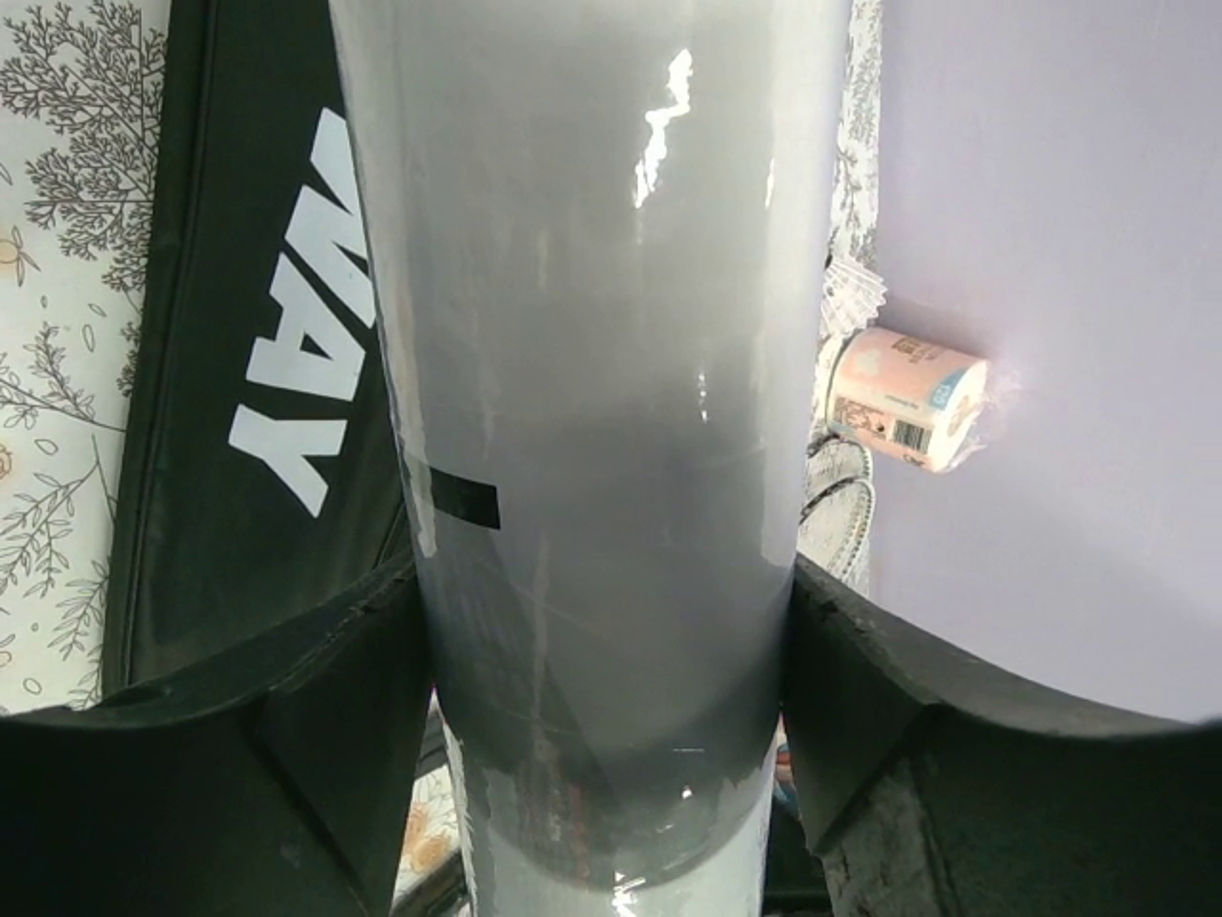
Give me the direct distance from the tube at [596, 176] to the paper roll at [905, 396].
They're about 62.2cm apart.

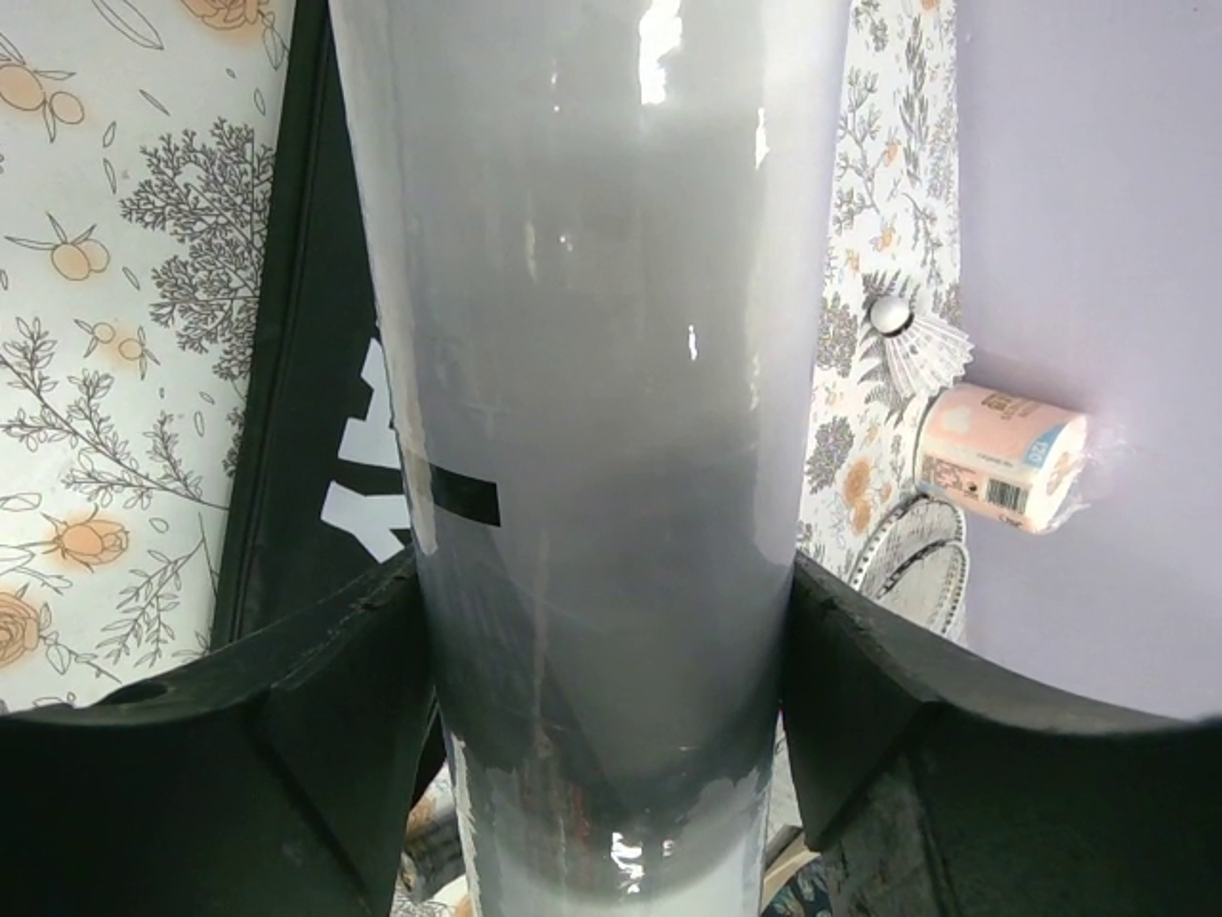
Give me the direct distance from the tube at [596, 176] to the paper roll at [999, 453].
They're about 62.6cm apart.

